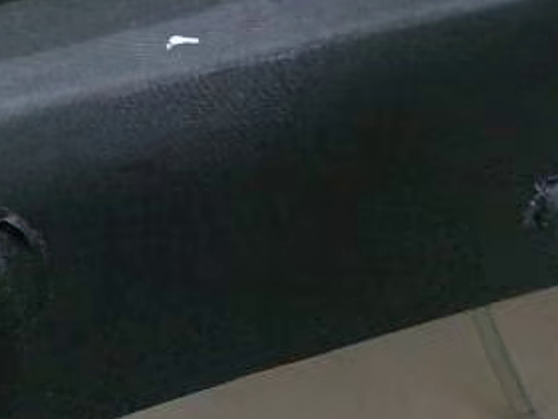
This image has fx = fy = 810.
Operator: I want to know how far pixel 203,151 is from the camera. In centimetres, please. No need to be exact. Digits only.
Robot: 22
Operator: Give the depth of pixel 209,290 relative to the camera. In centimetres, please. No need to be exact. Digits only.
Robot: 25
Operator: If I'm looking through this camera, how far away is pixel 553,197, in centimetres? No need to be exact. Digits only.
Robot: 11
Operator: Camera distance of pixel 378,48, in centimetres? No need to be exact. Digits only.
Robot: 23
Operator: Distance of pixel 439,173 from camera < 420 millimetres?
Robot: Yes
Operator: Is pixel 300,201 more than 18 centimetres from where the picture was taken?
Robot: Yes
